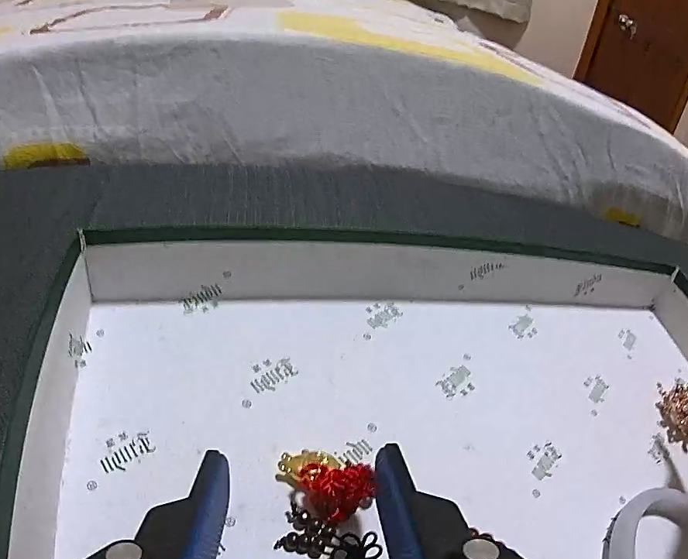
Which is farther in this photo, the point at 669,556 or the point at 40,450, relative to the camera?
the point at 669,556

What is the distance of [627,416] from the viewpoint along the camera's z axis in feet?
0.61

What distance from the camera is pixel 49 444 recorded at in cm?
11.3

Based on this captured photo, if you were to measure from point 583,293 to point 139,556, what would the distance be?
24.7 cm

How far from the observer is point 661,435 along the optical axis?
18.3cm

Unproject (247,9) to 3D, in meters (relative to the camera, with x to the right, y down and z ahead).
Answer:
(-0.107, -0.330, 0.500)

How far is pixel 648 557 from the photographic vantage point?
0.13 m

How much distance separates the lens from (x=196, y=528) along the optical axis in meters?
0.08

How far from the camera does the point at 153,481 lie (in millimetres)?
125

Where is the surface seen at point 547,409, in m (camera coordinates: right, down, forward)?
(0.086, 0.051, 0.181)

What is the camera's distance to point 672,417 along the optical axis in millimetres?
191

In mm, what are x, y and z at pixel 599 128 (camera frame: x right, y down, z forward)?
(257, -159, 413)

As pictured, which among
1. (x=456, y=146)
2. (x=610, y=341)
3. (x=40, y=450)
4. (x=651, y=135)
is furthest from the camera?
(x=651, y=135)

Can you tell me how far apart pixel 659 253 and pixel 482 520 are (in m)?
0.39

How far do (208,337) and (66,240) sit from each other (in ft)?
0.40

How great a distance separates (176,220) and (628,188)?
452 mm

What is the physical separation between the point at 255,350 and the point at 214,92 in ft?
0.82

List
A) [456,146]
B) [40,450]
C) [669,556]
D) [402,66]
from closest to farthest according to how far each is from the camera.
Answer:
[40,450] → [669,556] → [402,66] → [456,146]

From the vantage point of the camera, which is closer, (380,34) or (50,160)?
(50,160)

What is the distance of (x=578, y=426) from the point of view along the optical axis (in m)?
0.18

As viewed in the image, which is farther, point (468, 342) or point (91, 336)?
point (468, 342)

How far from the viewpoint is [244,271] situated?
187mm

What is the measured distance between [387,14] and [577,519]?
0.74m
